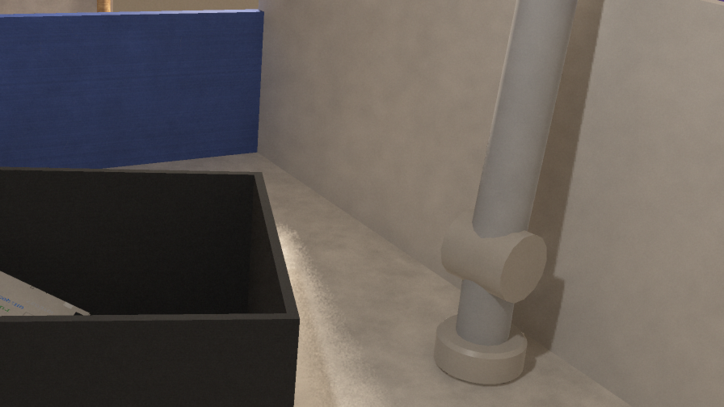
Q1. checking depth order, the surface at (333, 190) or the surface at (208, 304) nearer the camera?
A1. the surface at (208, 304)

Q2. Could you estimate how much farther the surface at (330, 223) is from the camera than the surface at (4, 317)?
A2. 65.1 cm

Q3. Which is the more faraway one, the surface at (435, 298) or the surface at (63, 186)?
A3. the surface at (435, 298)

